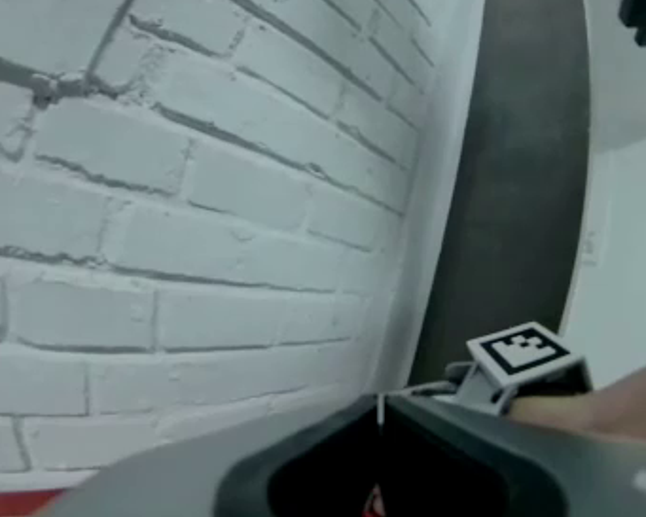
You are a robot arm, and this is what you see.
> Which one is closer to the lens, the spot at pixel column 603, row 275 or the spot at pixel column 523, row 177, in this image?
The spot at pixel column 523, row 177 is the nearer one.
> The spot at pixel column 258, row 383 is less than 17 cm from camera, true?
No.
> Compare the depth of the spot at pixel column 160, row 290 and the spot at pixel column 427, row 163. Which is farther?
The spot at pixel column 427, row 163.
